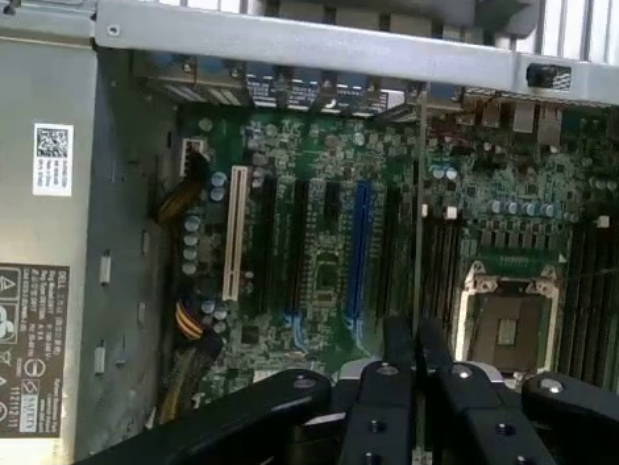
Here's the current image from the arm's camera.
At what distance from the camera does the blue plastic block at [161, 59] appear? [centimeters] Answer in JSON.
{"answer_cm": 21.9}
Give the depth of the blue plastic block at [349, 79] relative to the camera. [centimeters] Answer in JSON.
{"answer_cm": 22.1}
